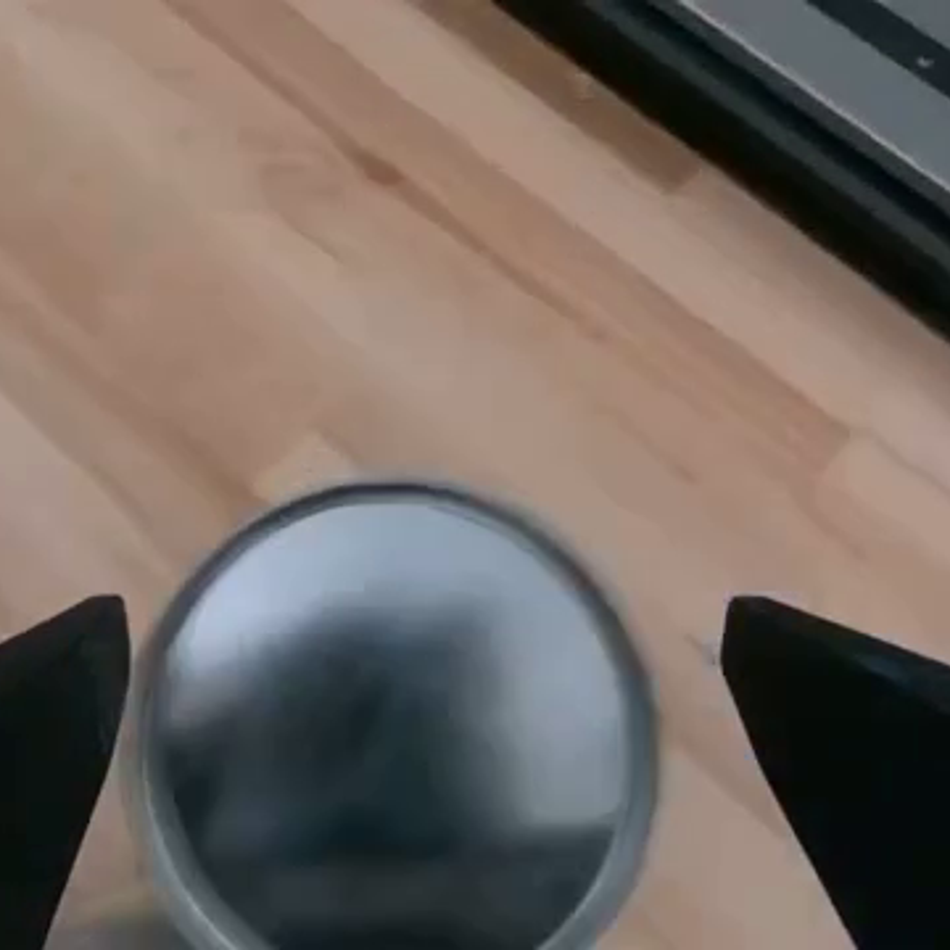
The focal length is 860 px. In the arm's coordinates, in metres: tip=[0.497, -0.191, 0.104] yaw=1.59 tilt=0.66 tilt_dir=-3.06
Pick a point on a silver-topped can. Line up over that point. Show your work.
Silver-topped can: pixel (391, 711)
Going straight down, the gripper lands at: (442, 632)
Error right in the image ≈ -0.007 m
Error up in the image ≈ -0.010 m
Image right, in the arm's axes = (cos(yaw), sin(yaw)) = (cos(1.59), sin(1.59)) = (-0.019, 1.000)
Image up, in the arm's axes = (-sin(yaw), cos(yaw)) = (-1.000, -0.019)
Move = error right × image right + error up × image up = -0.007 × (-0.019, 1.000) + (-0.010) × (-1.000, -0.019) = (0.010, -0.007) m
Target = tip + move = (0.497, -0.191) + (0.010, -0.007) = (0.507, -0.198) m
Length of the move = √(0.010² + (-0.007)²) = 0.012 m
Lined up already (within 0.02 m)? 0.012 < 0.02, so yes
